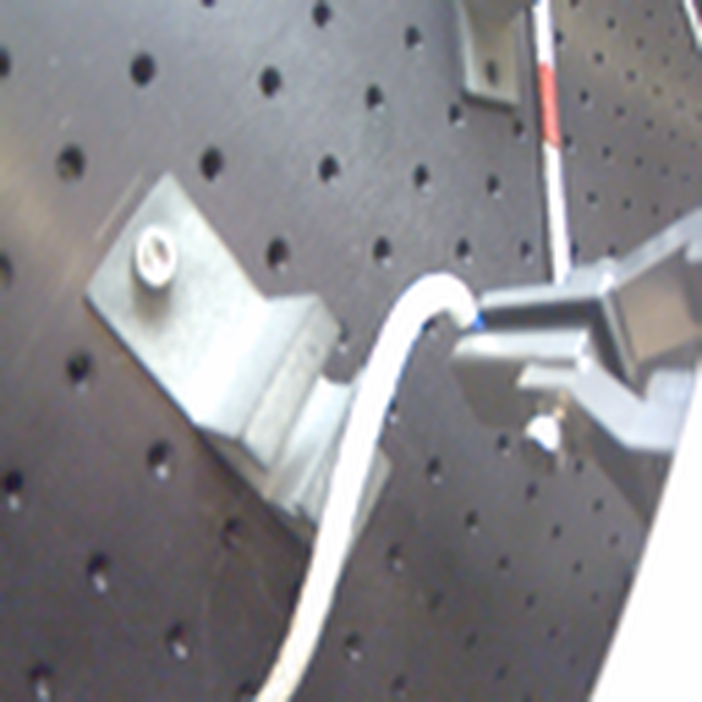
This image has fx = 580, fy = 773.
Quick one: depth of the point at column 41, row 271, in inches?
4.4 in

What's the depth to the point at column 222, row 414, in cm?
12.1 cm

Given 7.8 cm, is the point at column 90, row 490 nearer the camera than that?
no

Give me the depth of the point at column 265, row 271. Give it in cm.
14.4 cm

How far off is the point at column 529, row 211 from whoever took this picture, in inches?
8.2 in

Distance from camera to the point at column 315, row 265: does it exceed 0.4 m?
no

